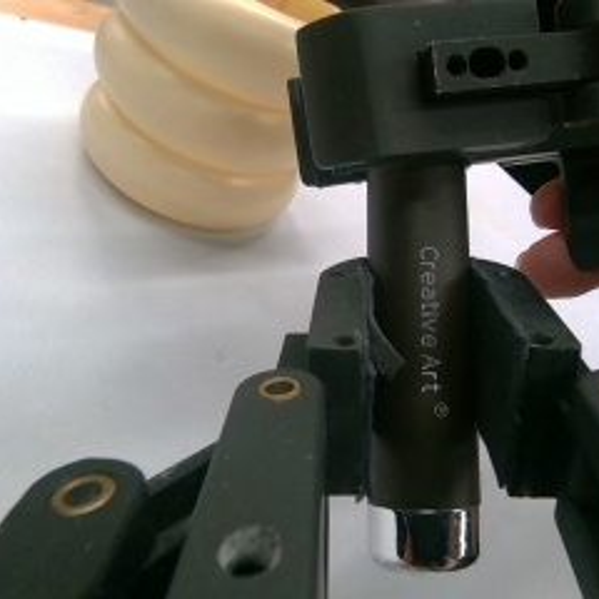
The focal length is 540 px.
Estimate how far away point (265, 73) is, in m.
0.197
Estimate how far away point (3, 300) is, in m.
0.175
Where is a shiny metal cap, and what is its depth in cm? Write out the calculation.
Pixel: (423, 540)
Edges: (369, 537), (477, 539)
Apparent size = √((477 - 369)² + (539 - 537)²) = 108 px
Physical size ≈ 1.7 cm
Depth = focal length · physical size / apparent size = 540 · 1.7 / 108 = 8.5 cm
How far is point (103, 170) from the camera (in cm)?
23.2
